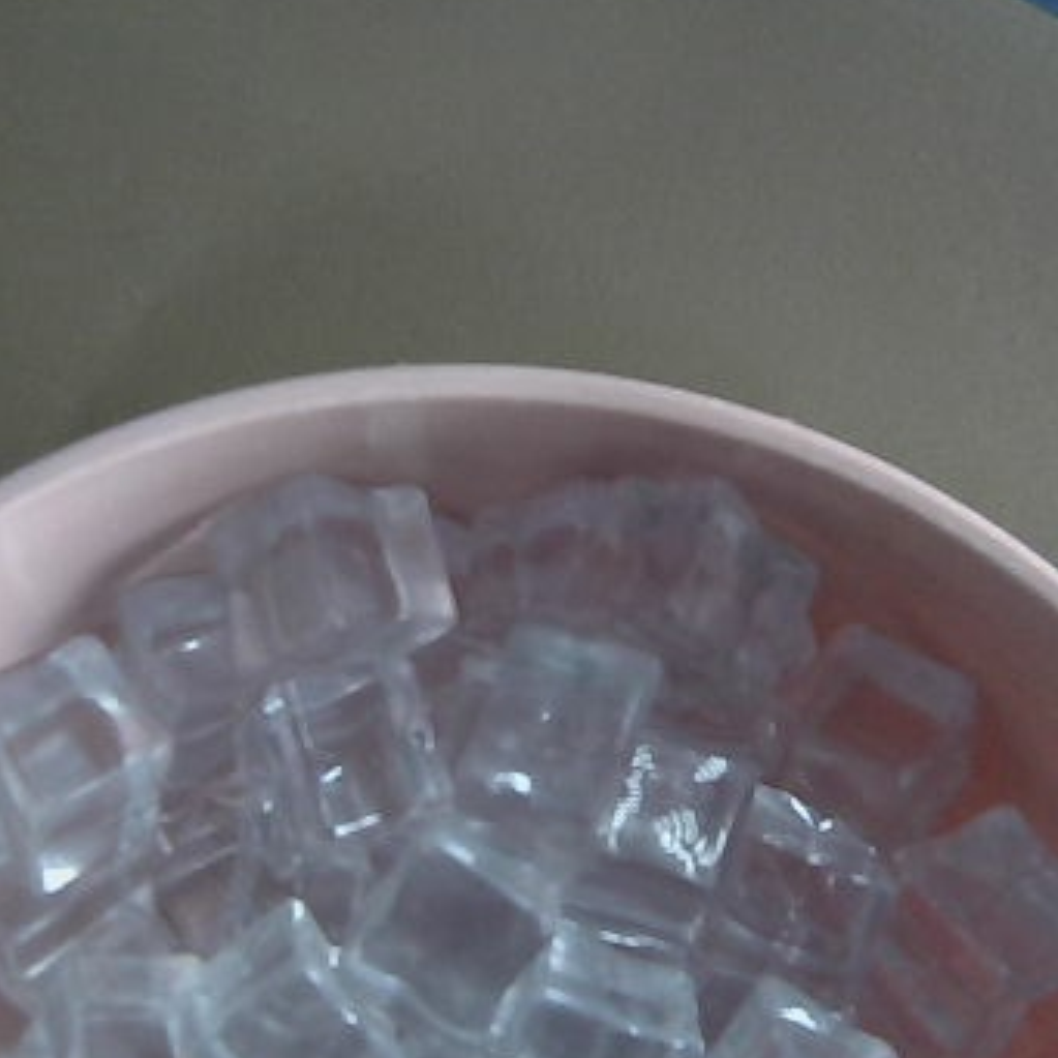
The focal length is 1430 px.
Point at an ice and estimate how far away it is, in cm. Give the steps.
Pixel: (879, 727)
Edges: (799, 699), (963, 781)
Span in pixels = sqrt((963 - 799)^2 + (781 - 699)^2) = 183 px
Real span: about 2.6 cm
Depth = focal length * real span / span in pixels = 1430 * 2.6 / 183 = 20.3 cm
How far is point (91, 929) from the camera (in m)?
0.20
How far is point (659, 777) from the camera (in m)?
0.19
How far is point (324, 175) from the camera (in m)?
0.25
